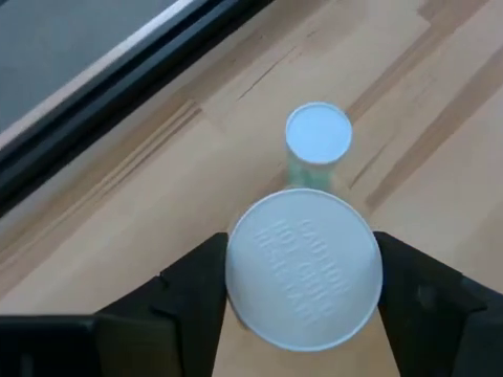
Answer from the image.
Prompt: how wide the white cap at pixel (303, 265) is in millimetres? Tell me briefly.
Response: 42 mm

